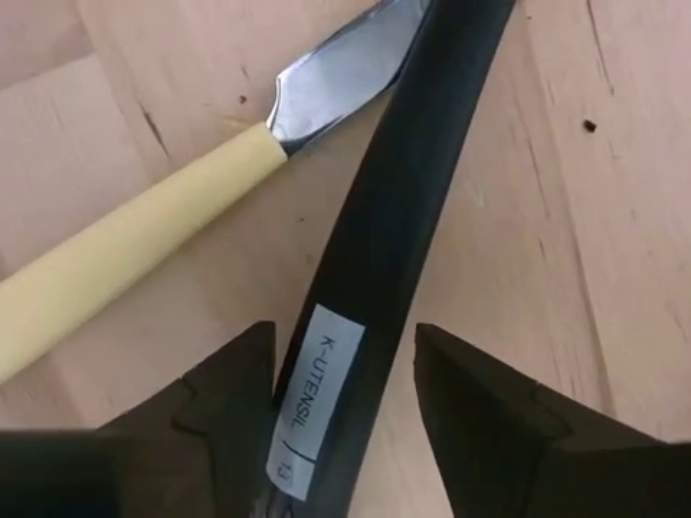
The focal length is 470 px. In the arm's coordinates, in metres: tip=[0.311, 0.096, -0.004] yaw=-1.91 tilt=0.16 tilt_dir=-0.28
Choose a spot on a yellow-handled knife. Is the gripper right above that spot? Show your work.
Yellow-handled knife: pixel (69, 294)
Spot straight below the gripper: (352, 340)
Error right in the image ≈ -0.063 m
Error up in the image ≈ 0.012 m
Image right, in the arm's axes = (cos(yaw), sin(yaw)) = (cos(-1.91), sin(-1.91)) = (-0.333, -0.943)
Image up, in the arm's axes = (-sin(yaw), cos(yaw)) = (0.943, -0.333)
Move = error right · image right + error up · image up = -0.063 · (-0.333, -0.943) + 0.012 · (0.943, -0.333) = (0.032, 0.055) m
Goal = tip + move = (0.311, 0.096) + (0.032, 0.055) = (0.343, 0.151) m
Distance to move = √(0.032² + 0.055²) = 0.064 m
Lined up (within 0.02 m)? 0.064 ≥ 0.02, so no
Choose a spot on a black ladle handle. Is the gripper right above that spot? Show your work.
Black ladle handle: pixel (385, 245)
Spot straight below the gripper: (352, 340)
Error right in the image ≈ 0.003 m
Error up in the image ≈ 0.027 m
Image right, in the arm's axes = (cos(yaw), sin(yaw)) = (cos(-1.91), sin(-1.91)) = (-0.333, -0.943)
Image up, in the arm's axes = (-sin(yaw), cos(yaw)) = (0.943, -0.333)
Move = error right · image right + error up · image up = 0.003 · (-0.333, -0.943) + 0.027 · (0.943, -0.333) = (0.024, -0.012) m
Goal = tip + move = (0.311, 0.096) + (0.024, -0.012) = (0.335, 0.084) m
Distance to move = √(0.024² + (-0.012)²) = 0.027 m
Lined up (within 0.02 m)? 0.027 ≥ 0.02, so no
